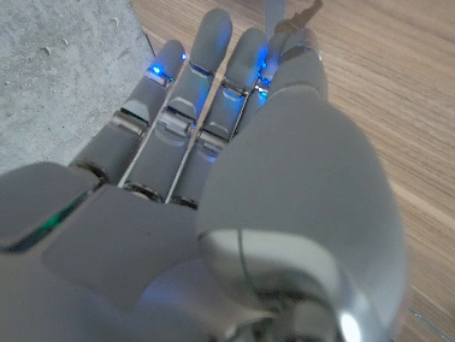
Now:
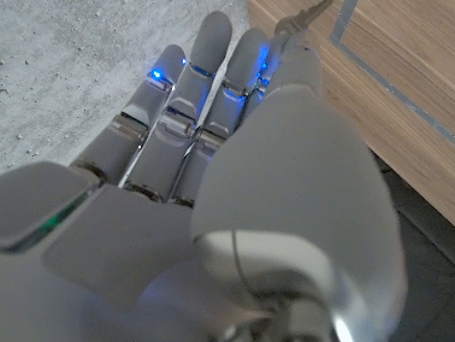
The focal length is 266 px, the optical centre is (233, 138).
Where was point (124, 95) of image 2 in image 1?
hidden
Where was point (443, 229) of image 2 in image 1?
out of view
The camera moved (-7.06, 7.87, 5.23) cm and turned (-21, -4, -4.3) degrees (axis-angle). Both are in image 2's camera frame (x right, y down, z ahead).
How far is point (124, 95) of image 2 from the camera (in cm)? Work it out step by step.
Match in image 1: hidden, so can't triangulate
Estimated depth ≈ 51.8 cm
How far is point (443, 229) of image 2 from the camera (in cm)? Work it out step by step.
Match in image 1: out of view, so can't triangulate
Estimated depth ≈ 62.7 cm
